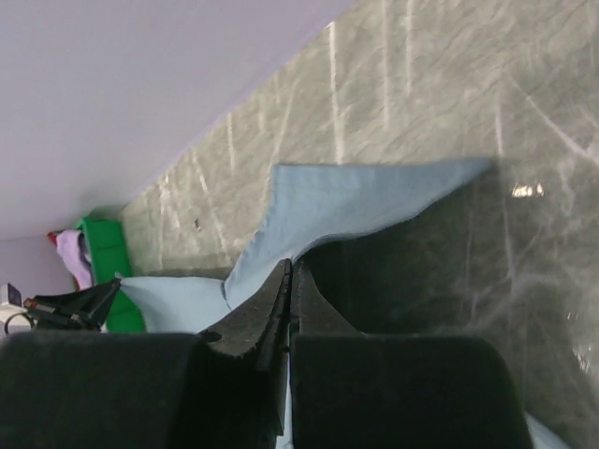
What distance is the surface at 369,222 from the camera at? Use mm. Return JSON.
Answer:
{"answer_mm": 250}
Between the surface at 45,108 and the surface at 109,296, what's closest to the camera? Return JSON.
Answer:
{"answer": "surface at 45,108"}
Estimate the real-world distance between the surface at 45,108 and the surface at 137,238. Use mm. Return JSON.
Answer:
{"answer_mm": 388}
